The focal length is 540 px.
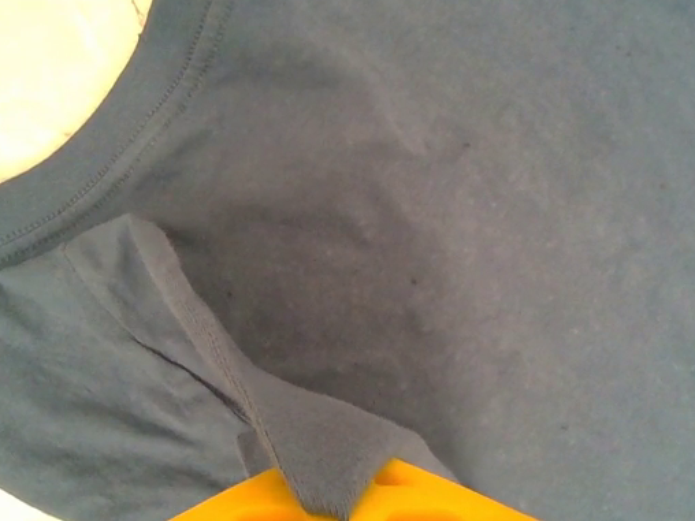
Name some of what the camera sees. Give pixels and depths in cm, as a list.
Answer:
- neckline (89, 182): 20.1 cm
- t-shirt (322, 449): 8.2 cm

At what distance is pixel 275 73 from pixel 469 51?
0.263ft

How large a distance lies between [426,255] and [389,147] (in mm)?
46

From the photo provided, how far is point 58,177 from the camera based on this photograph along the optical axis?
200mm

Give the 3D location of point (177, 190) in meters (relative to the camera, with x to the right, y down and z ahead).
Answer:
(-0.065, -0.027, 0.206)

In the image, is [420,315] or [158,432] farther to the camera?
[420,315]

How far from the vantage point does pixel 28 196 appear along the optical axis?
0.198 metres

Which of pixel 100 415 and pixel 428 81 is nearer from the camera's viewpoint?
pixel 100 415

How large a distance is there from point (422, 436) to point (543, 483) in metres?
0.061

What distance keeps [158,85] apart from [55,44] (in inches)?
1.54

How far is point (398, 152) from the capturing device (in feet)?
0.718

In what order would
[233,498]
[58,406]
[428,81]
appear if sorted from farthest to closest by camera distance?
1. [428,81]
2. [58,406]
3. [233,498]

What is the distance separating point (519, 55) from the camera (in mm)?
226

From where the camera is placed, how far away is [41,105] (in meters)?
0.198

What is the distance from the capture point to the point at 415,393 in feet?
0.726

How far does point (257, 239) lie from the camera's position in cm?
21.1

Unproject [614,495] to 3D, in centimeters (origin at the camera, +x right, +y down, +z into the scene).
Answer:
(12.0, 10.5, 23.6)

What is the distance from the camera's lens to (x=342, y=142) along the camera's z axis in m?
0.216
